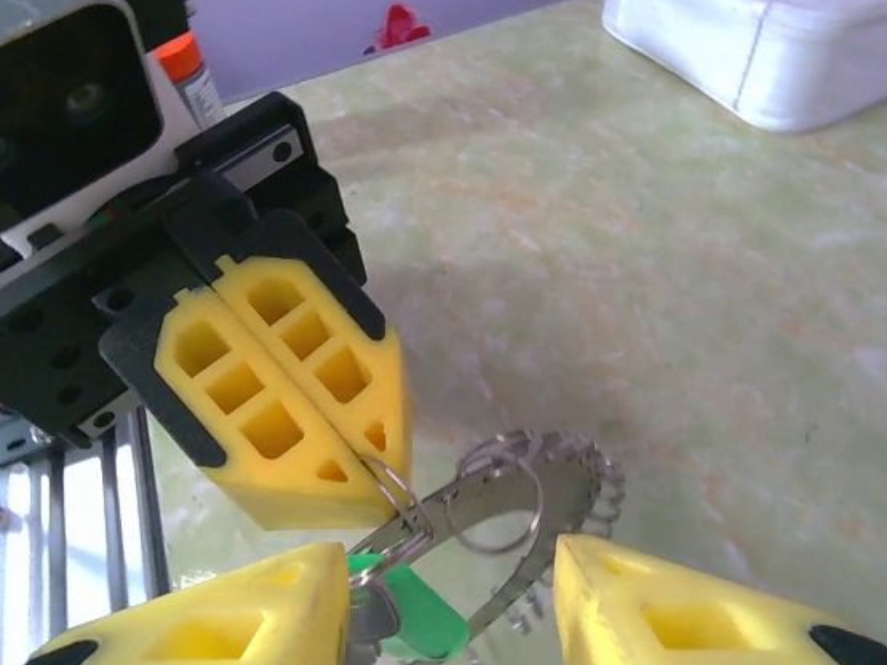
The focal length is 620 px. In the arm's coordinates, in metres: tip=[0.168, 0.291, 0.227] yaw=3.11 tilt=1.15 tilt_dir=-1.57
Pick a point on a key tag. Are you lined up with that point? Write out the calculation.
Key tag: at (432, 629)
Going straight down, the gripper lands at: (469, 642)
Offset right in the image ≈ -0.007 m
Offset up in the image ≈ 0.003 m
Image right, in the arm's axes = (cos(yaw), sin(yaw)) = (cos(3.11), sin(3.11)) = (-1.000, 0.032)
Image up, in the arm's axes = (-sin(yaw), cos(yaw)) = (-0.032, -1.000)
Move = offset right * image right + offset up * image up = -0.007 * (-1.000, 0.032) + 0.003 * (-0.032, -1.000) = (0.007, -0.003) m
Target = tip + move = (0.168, 0.291) + (0.007, -0.003) = (0.175, 0.288) m
Distance to move = sqrt(0.007^2 + (-0.003)^2) = 0.008 m
Lined up (within 0.02 m)? 0.008 < 0.02, so yes
